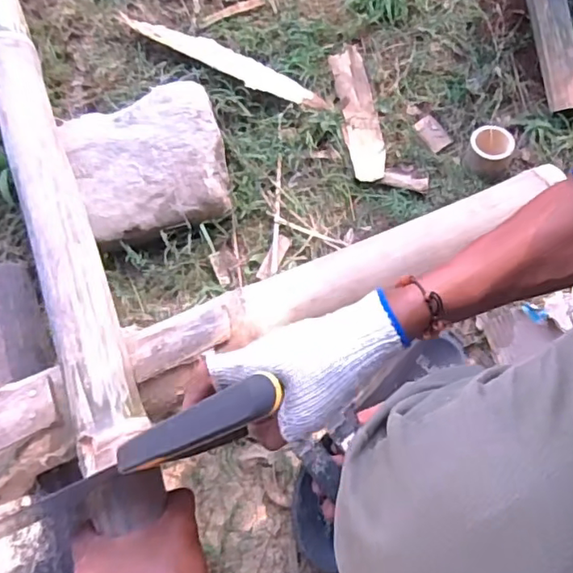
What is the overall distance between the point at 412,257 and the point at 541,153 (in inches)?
11.40

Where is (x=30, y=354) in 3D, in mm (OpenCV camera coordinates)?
(-285, 69, 699)

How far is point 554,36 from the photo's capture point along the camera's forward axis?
2.322 feet

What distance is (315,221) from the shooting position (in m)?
0.77

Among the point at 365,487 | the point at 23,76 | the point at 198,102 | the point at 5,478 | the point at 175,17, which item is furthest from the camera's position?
the point at 175,17

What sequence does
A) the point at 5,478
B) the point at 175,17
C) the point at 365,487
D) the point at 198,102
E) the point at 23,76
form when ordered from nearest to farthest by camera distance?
the point at 365,487, the point at 5,478, the point at 23,76, the point at 198,102, the point at 175,17

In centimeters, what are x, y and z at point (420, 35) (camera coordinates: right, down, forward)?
(20.3, -38.0, 76.7)

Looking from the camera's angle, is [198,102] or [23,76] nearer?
[23,76]

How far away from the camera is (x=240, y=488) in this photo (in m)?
0.69

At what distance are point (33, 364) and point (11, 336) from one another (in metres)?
0.04

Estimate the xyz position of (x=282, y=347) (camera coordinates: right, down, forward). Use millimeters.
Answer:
(1, 42, 430)

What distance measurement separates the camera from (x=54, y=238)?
0.57m

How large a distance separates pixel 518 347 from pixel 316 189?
0.34 meters

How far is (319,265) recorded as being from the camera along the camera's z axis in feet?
2.08

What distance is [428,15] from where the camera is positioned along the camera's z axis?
766mm

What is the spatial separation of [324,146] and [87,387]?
446mm

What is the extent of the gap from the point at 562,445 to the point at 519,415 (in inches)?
0.83

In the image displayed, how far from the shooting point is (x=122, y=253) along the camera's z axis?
78.6cm

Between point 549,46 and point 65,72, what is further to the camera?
point 65,72

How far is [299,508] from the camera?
25.71 inches

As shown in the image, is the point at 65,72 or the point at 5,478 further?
the point at 65,72

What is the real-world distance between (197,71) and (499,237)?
1.807 ft

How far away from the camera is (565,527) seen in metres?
0.19
